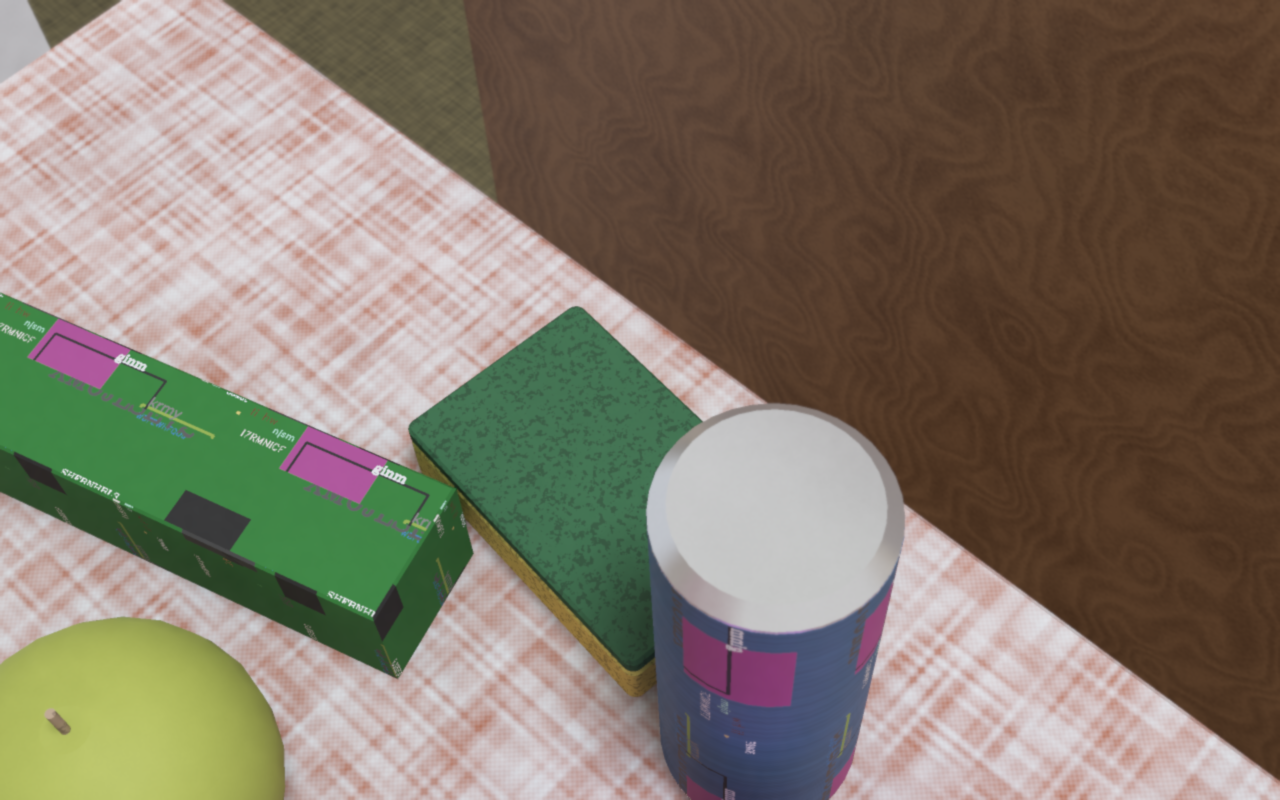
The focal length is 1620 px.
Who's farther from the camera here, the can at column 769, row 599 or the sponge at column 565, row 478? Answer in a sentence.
Given the can at column 769, row 599 and the sponge at column 565, row 478, the farther one from the lens is the sponge.
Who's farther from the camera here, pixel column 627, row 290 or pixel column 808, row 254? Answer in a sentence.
Given pixel column 627, row 290 and pixel column 808, row 254, the farther one from the lens is pixel column 627, row 290.
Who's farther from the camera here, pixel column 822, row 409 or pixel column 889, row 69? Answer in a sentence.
Given pixel column 822, row 409 and pixel column 889, row 69, the farther one from the lens is pixel column 822, row 409.
